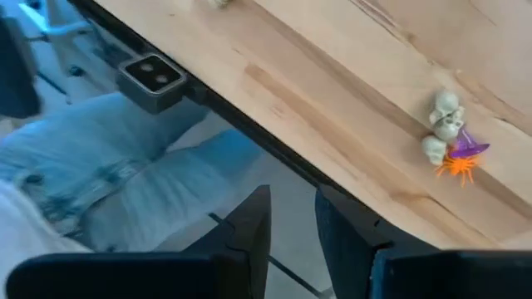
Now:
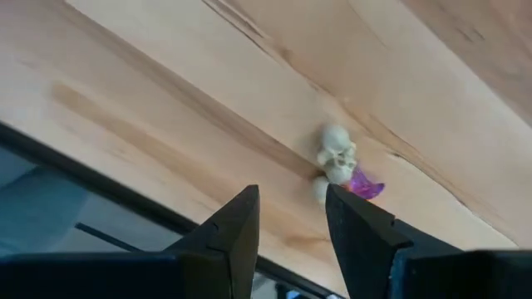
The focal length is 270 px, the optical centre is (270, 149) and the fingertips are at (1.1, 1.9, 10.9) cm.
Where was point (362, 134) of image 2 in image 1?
[470, 101]
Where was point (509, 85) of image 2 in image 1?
out of view
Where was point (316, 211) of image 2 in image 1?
[423, 168]
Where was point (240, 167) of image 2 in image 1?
[363, 125]
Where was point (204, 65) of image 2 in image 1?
[348, 47]
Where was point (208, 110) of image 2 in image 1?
[346, 81]
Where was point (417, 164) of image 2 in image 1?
[525, 129]
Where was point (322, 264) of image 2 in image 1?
[421, 220]
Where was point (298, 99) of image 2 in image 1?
[417, 71]
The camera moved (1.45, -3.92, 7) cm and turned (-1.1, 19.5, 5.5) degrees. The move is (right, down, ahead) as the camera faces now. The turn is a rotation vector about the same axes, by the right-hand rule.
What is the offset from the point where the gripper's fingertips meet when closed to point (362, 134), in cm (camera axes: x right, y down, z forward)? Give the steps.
In image 1: (470, 101)
Lens distortion: small
Corrected for the turn = (470, 101) rotated by (1.1, -19.5, -5.5) degrees = (349, 92)
Shift in y = 92 - 134 = -42 px
Pixels from centre = 92 - 149 = -57 px
Depth = (focal length × move down - pixels from centre × move ahead) / shift = (270 × (-3.92) - (-57) × 7) / (-42) = (-1058.4 - (-399)) / (-42) = -659.4 / (-42) = 15.7 cm
Right of the camera = (x - centre x) × depth / focal length = (362 - 270) × 15.7 / 270 = 5.3 cm
Down from the camera = (y - centre y) × depth / focal length = (134 - 149) × 15.7 / 270 = -0.9 cm
Offset = (right, down, depth) - fingertips = (5.3, -0.9, 15.7) - (1.1, 1.9, 10.9) = (4.2, -2.8, 4.8) cm
Would closing now pinch that exact spot? no
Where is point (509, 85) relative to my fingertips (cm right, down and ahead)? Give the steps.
In image 1: out of view, so can't triangulate
Depth by eye ≈ 12.6 cm
Right of the camera ≈ 11.3 cm
Down from the camera ≈ -3.1 cm
Offset = (right, down, depth) - fingertips = (11.3, -3.1, 12.6) - (1.1, 1.9, 10.9) = (10.2, -5.0, 1.7) cm
Would closing now pinch that exact spot? no
